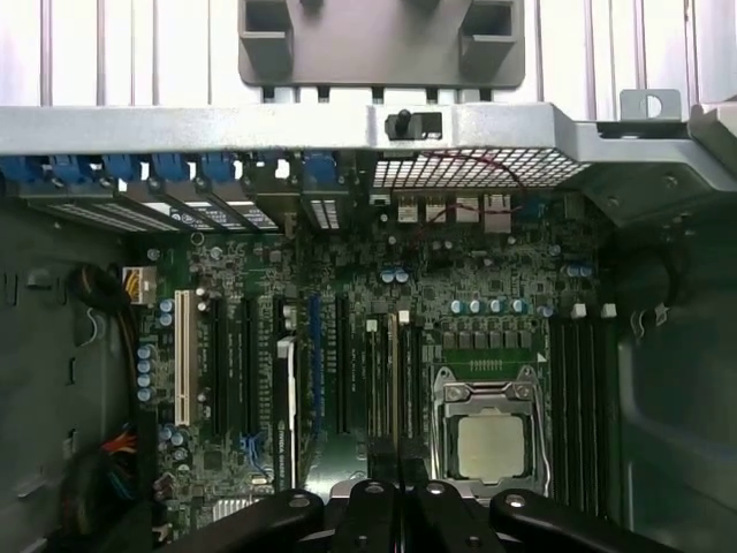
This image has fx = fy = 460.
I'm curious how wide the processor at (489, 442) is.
4.4 centimeters
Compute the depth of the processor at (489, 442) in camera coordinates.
29.7 centimeters
